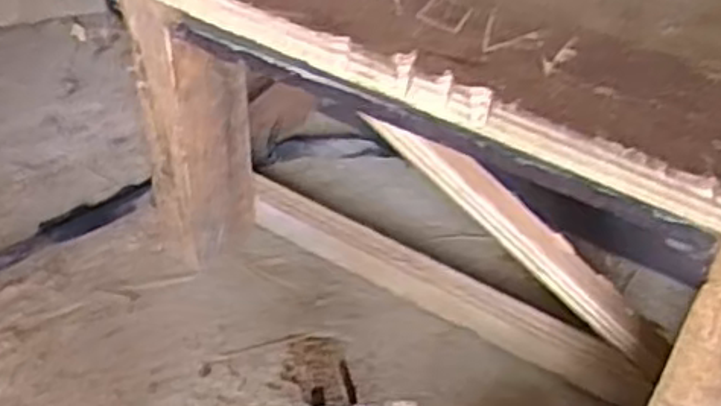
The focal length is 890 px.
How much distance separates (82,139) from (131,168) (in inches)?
2.36

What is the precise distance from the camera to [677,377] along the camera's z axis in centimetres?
37.4

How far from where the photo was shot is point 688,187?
0.32 metres

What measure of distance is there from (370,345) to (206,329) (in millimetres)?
97

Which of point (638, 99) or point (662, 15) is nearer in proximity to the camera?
point (638, 99)

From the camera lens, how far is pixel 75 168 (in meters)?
0.62

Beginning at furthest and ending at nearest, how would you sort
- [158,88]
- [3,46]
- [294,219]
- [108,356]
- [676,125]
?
[3,46] → [294,219] → [108,356] → [158,88] → [676,125]

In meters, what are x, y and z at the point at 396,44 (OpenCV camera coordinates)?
(0.015, -0.066, 0.368)

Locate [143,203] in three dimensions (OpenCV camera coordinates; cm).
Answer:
(-13.9, 0.0, 58.2)

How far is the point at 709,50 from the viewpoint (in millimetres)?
367

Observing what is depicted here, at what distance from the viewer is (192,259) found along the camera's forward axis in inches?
21.37

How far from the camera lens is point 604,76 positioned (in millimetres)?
352

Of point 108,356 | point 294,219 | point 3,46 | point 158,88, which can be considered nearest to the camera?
point 158,88

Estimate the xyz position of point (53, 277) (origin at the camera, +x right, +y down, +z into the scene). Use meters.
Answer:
(-0.184, 0.045, 0.547)

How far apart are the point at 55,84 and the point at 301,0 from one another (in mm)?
362

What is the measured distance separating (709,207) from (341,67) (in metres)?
0.16

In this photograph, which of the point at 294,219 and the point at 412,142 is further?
the point at 294,219

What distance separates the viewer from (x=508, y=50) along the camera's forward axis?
0.36 m

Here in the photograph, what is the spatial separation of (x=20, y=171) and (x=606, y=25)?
41.6 centimetres

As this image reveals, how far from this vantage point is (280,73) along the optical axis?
406 millimetres

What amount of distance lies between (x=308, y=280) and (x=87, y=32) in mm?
318

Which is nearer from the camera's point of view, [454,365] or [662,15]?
[662,15]

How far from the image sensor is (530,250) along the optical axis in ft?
1.48
